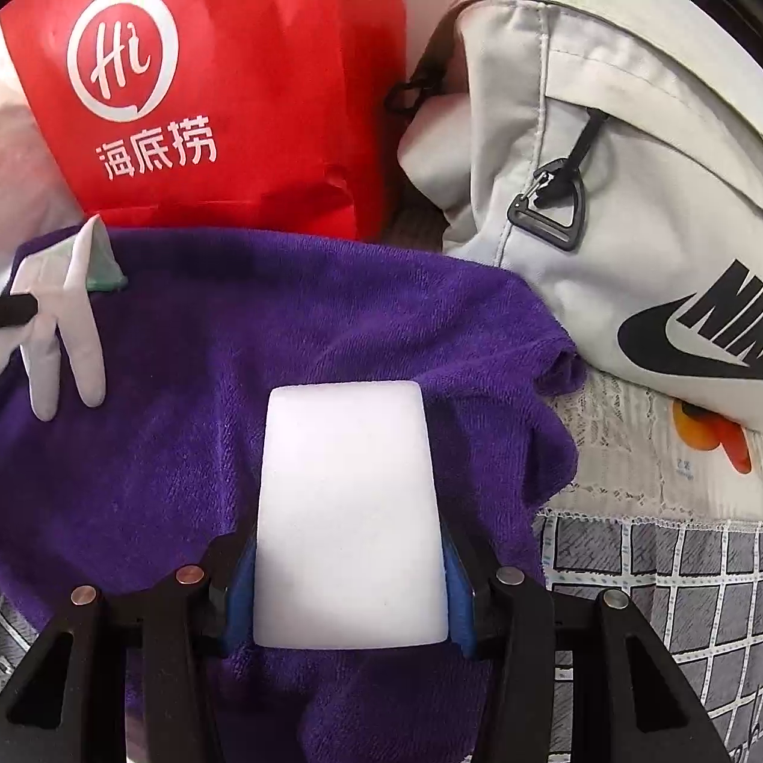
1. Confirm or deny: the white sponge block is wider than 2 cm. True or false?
True
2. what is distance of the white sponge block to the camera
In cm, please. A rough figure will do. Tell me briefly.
Its depth is about 9 cm.
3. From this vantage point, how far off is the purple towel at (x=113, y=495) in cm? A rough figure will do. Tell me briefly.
It's 14 cm away.
